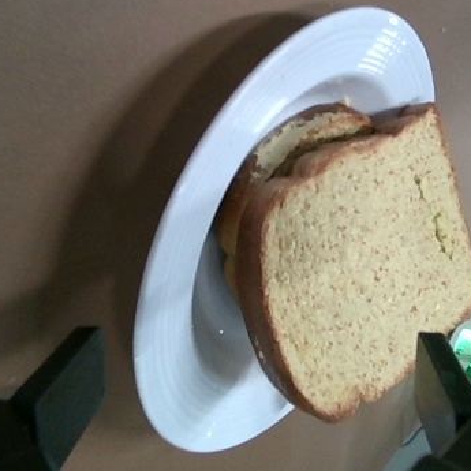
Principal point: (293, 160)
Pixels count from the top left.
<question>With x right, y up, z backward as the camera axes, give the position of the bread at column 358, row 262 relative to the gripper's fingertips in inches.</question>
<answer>[1.5, 0.7, -2.7]</answer>
